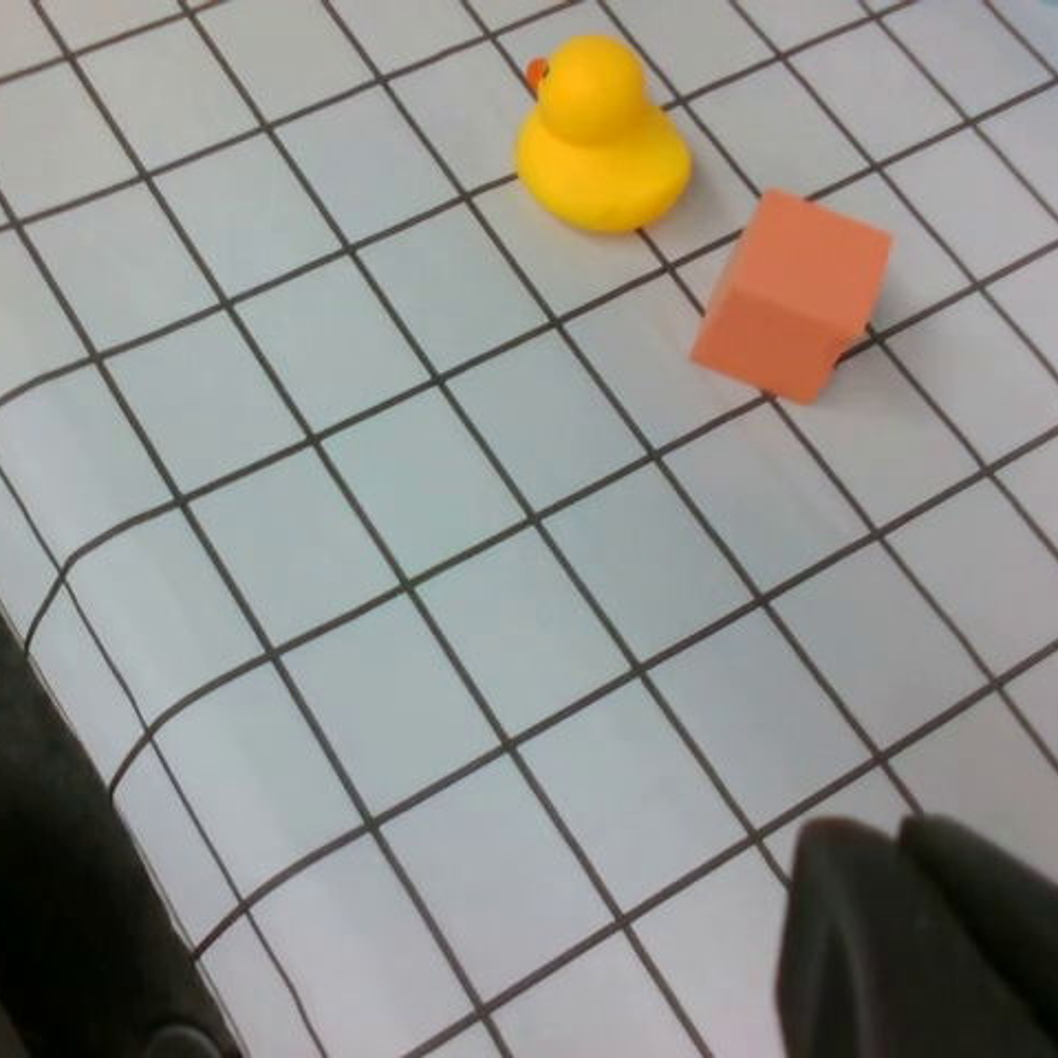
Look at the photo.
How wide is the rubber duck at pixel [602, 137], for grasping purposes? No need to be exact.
Maybe 4 centimetres.
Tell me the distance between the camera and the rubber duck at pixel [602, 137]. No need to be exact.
38 centimetres.
